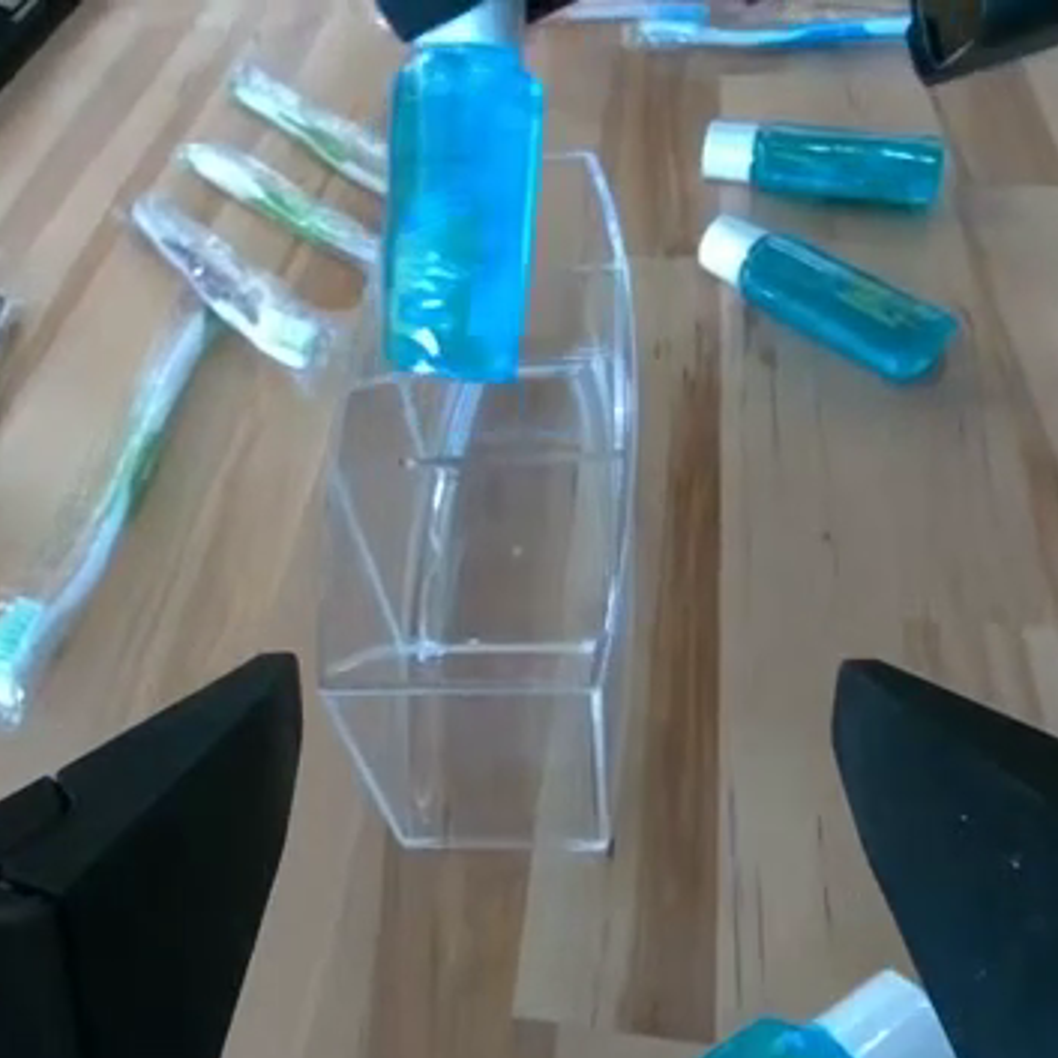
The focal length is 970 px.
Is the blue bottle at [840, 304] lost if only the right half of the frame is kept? no
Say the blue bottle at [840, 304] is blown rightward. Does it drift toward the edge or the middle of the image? the edge
